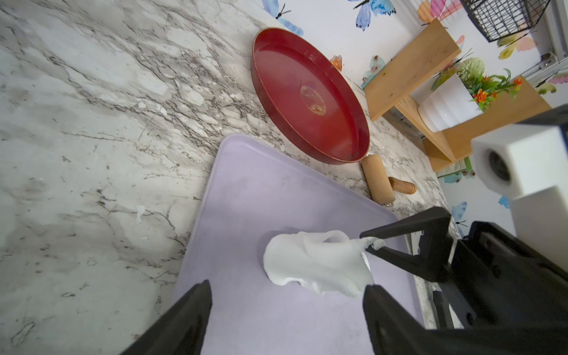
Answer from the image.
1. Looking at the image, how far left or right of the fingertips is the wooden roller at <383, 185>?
18.8 cm to the right
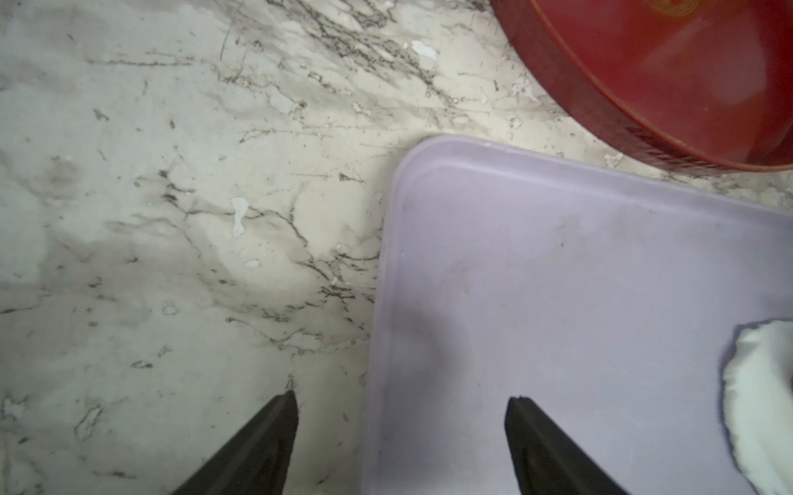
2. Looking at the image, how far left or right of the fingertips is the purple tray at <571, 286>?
8.8 cm to the right
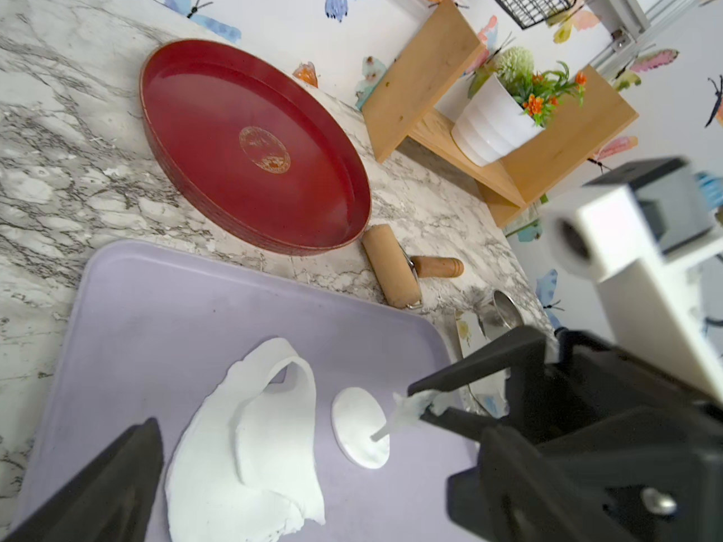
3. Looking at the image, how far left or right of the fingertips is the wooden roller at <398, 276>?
9.2 cm to the right
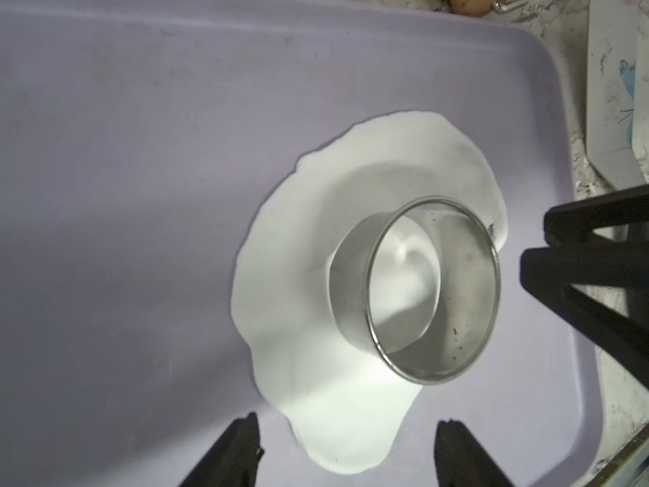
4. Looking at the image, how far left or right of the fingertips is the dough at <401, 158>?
3.0 cm to the right
